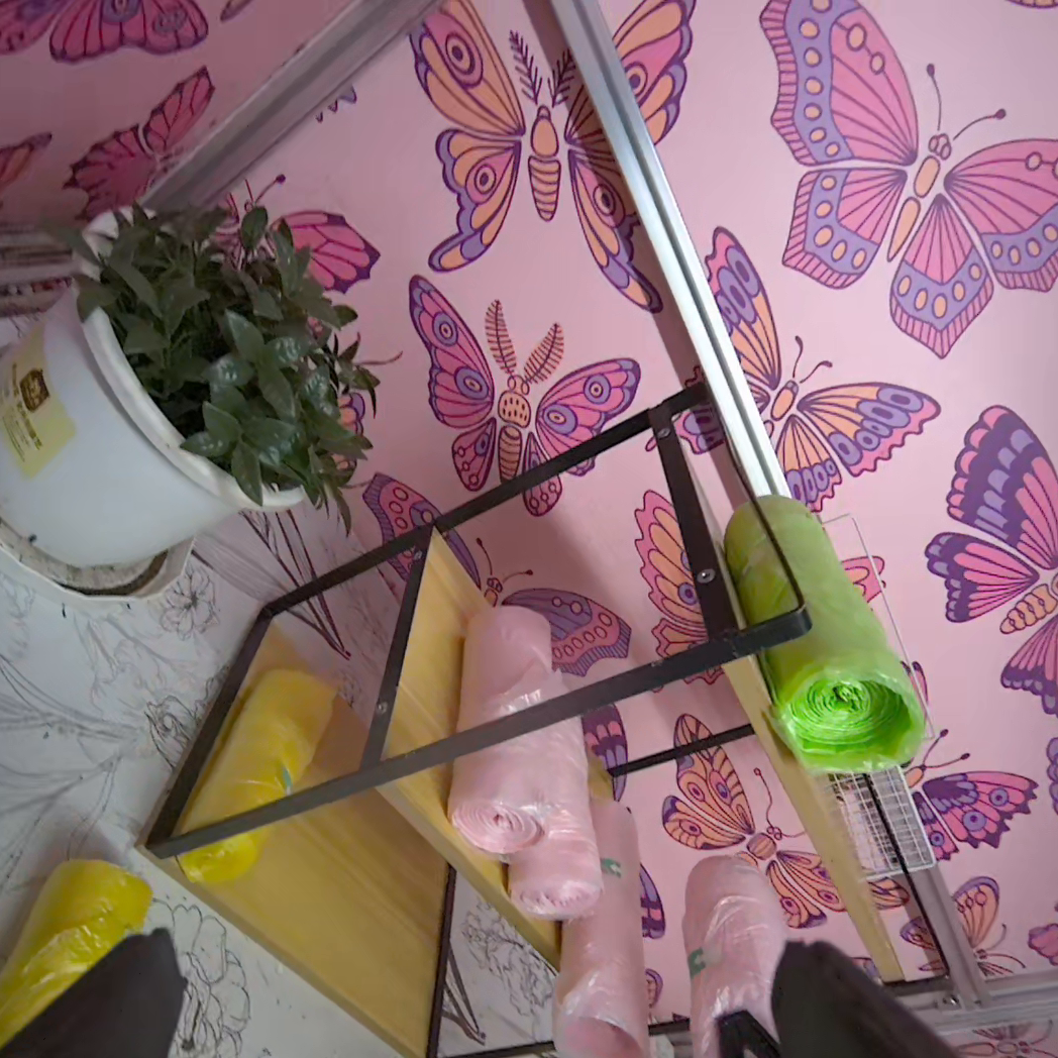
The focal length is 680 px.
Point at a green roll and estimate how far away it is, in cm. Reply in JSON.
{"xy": [848, 711], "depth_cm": 28.5}
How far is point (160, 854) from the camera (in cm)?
36.8
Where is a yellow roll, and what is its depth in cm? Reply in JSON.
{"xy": [94, 904], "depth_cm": 31.2}
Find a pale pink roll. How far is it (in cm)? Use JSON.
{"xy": [599, 988], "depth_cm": 36.5}
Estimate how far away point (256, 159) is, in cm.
60.3
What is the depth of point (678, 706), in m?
0.800
